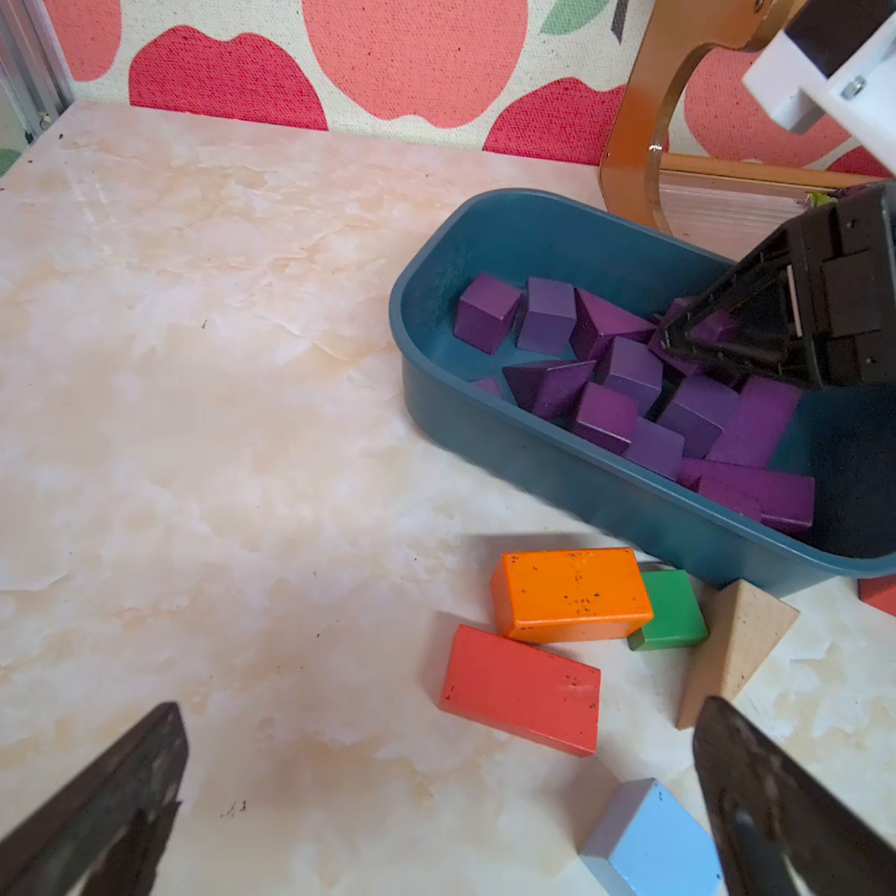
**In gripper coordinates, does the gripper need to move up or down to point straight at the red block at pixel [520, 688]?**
Down.

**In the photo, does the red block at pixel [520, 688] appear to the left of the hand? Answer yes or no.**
No.

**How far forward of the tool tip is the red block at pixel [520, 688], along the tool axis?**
7.0 cm.

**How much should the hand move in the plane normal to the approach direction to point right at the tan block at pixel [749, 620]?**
12.8 cm to the right; 6.7 cm down.

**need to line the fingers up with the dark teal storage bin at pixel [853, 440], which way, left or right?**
Right.

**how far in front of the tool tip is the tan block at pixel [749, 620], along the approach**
8.8 cm.

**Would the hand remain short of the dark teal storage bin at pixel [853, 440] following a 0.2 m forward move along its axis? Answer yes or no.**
No.

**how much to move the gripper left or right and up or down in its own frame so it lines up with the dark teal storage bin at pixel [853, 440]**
21.4 cm to the right; 2.8 cm down.

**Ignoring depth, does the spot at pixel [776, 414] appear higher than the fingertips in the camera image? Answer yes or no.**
Yes.

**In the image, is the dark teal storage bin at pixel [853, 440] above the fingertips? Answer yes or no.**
Yes.

